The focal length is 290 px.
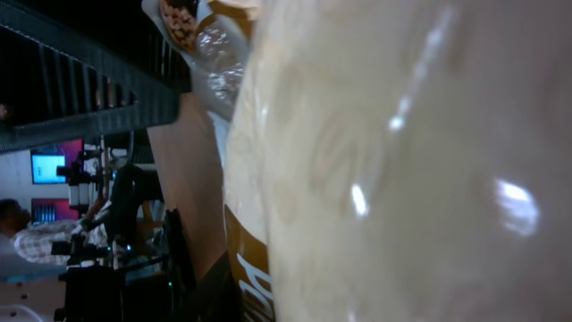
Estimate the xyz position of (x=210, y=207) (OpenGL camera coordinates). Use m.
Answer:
(-0.099, -0.064, -0.394)

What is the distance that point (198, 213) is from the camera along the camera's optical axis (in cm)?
43.2

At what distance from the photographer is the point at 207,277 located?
7.2 cm

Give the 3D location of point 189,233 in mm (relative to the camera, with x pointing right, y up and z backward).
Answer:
(-154, -119, -472)

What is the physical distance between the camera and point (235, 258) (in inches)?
3.04

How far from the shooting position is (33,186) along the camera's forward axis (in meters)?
2.013

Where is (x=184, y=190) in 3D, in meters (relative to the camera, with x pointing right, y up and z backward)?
(-0.171, -0.052, -0.499)

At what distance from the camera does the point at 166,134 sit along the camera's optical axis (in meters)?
0.625

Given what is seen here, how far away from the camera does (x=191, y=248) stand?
1.496ft

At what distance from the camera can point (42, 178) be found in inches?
80.73

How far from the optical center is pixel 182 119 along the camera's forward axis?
1.725ft

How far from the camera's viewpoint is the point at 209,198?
1.305 ft
